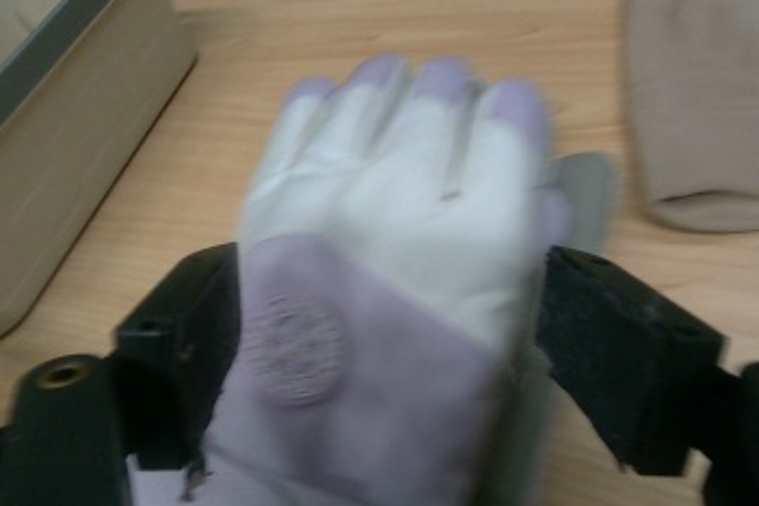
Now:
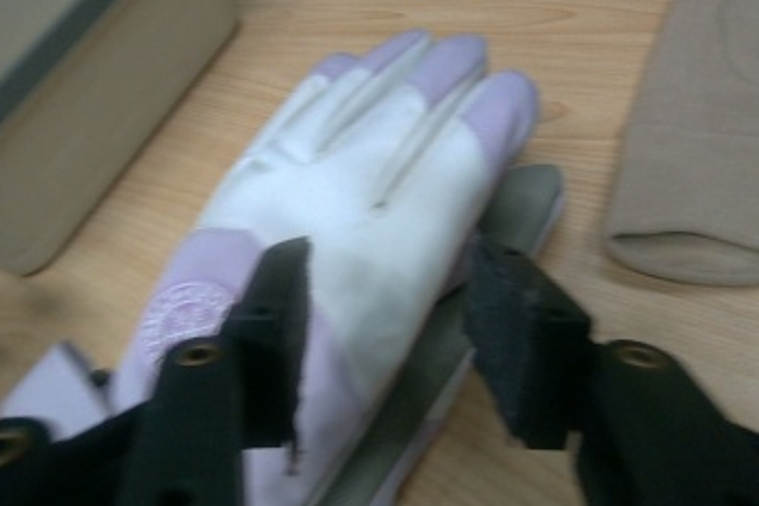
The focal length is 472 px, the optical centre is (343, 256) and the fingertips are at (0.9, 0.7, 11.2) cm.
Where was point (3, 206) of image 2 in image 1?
out of view
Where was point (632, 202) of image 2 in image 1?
[662, 172]
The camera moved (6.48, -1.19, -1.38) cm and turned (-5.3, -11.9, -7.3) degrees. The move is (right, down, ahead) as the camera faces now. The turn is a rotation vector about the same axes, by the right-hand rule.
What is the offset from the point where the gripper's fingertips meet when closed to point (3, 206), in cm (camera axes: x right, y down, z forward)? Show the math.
Same point in image 1: out of view, so can't triangulate
Estimated depth ≈ 25.9 cm
Right of the camera ≈ -18.9 cm
Down from the camera ≈ -2.8 cm
From the fingertips = (right, down, depth) − fingertips = (-18.9, -2.8, 25.9) − (0.9, 0.7, 11.2) = (-19.8, -3.5, 14.7) cm
Would closing now pinch that exact spot? no
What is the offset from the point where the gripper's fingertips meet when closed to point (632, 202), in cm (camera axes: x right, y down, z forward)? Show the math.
Same point in image 1: (662, 172)
Lens distortion: small
Corrected for the turn = (662, 172) rotated by (5.3, 11.9, 7.3) degrees = (854, 163)
Disparity in x = 854 − 632 = 222 px
Pixels from centre = 854 − 343 = 511 px
Depth = (focal length × move right − pixels from centre × move ahead) / disparity = (472 × 6.48 − 511 × (-1.38)) / 222 = (3058.56 − (-705.18)) / 222 = 3763.74 / 222 = 17.0 cm
Right of the camera ≈ 10.6 cm
Down from the camera ≈ -2.0 cm
From the fingertips = (right, down, depth) − fingertips = (10.6, -2.0, 17.0) − (0.9, 0.7, 11.2) = (9.7, -2.7, 5.8) cm
Would closing now pinch that exact spot? no
